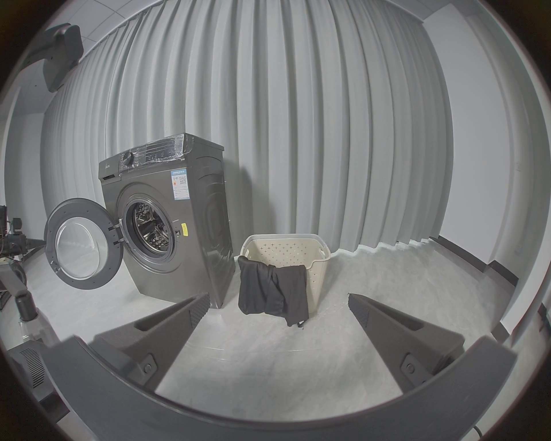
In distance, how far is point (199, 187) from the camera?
557 millimetres

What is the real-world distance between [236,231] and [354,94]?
1.375m

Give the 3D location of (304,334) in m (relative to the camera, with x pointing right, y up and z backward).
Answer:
(0.132, -0.536, -0.581)

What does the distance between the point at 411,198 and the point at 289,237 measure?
1233 mm

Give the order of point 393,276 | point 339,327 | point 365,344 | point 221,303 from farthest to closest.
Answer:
point 393,276 → point 221,303 → point 339,327 → point 365,344

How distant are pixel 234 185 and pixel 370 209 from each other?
1.103m

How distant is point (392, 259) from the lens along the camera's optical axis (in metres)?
1.066

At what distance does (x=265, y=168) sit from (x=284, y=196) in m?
0.246

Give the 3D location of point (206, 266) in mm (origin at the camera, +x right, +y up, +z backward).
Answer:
(-309, -211, -612)

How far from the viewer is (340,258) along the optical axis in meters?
1.162

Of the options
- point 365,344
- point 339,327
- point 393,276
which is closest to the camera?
point 365,344

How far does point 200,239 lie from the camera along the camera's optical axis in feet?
1.867

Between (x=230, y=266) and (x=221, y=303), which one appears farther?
(x=230, y=266)

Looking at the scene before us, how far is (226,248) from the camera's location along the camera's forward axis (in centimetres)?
88.1

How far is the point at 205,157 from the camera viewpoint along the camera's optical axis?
0.595 metres

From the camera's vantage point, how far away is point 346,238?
119.6cm

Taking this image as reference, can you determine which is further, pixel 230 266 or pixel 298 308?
pixel 230 266

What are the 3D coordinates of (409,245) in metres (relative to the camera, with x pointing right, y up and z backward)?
(1.423, -0.272, -1.247)

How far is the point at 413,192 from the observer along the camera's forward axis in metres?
1.046

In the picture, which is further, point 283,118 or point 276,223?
point 276,223

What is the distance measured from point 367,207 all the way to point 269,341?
1175 millimetres

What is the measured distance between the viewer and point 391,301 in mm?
677

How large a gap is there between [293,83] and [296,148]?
0.472 m
